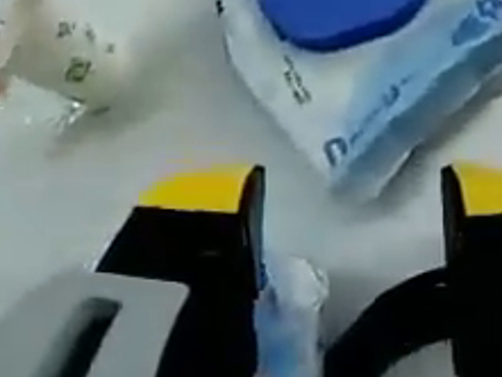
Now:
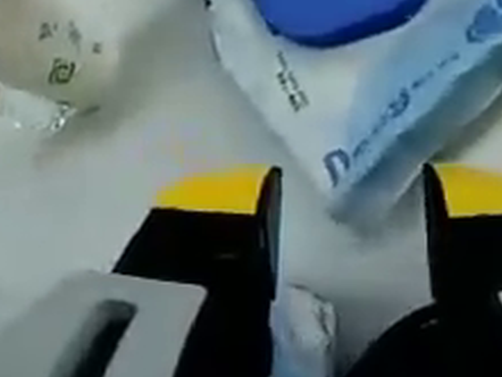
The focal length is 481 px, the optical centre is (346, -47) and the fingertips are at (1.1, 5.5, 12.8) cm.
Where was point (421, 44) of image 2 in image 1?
[412, 47]
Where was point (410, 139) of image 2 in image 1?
[399, 128]
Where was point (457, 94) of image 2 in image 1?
[440, 89]
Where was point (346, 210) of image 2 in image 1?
[342, 189]
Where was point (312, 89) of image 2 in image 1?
[314, 86]
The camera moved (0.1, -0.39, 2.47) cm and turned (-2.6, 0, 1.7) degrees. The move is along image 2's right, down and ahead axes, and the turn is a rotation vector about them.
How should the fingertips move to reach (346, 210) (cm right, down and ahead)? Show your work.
Same point in image 1: (342, 189)
Lens distortion: significant, but it mostly cancels in the depth
Corrected for the turn = (342, 189) rotated by (2.6, 0, -1.7) degrees = (349, 163)
Shift in y = 163 - 210 = -47 px
Pixels from centre = 163 - (-47) = 210 px
Depth = (focal length * move down - pixels from centre * move ahead) / shift = (481 * (-0.39) - 210 * 2.47) / (-47) = (-187.59 - 518.7) / (-47) = -706.29 / (-47) = 15.0 cm
Right of the camera ~ 0.0 cm
Down from the camera ~ 8.9 cm
Offset = (right, down, depth) - fingertips = (0.0, 8.9, 15.0) - (1.1, 5.5, 12.8) = (-1.1, 3.4, 2.2) cm
Between the fingers? no
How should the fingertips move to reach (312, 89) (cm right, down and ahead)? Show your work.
Same point in image 1: (314, 86)
Lens distortion: small
Corrected for the turn = (314, 86) rotated by (2.6, 0, -1.7) degrees = (318, 64)
Shift in y = 64 - 89 = -25 px
Pixels from centre = 64 - (-47) = 111 px
Depth = (focal length * move down - pixels from centre * move ahead) / shift = (481 * (-0.39) - 111 * 2.47) / (-25) = (-187.59 - 274.17) / (-25) = -461.76 / (-25) = 18.5 cm
Right of the camera ~ -1.3 cm
Down from the camera ~ 5.4 cm
Offset = (right, down, depth) - fingertips = (-1.3, 5.4, 18.5) - (1.1, 5.5, 12.8) = (-2.4, -0.1, 5.7) cm
Between the fingers? no
